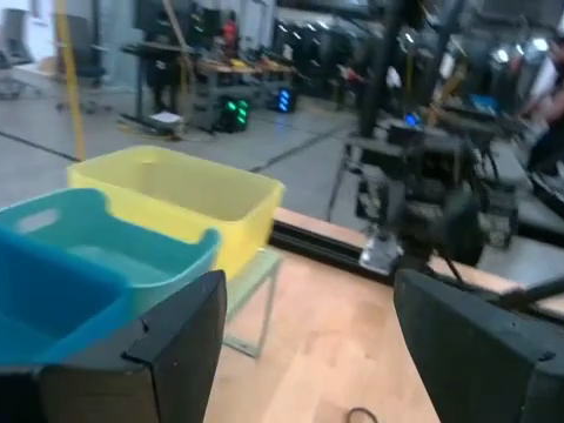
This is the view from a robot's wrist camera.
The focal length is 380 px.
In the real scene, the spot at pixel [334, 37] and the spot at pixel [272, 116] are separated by 159.1cm, point to point.
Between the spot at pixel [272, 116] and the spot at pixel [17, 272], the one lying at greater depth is the spot at pixel [272, 116].
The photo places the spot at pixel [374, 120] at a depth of 106.2cm.
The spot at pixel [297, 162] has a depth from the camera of 416.0cm.
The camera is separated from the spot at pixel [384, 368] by 47.0cm.
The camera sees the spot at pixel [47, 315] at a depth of 23.9cm.
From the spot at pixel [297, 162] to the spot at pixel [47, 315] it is 397.8cm.
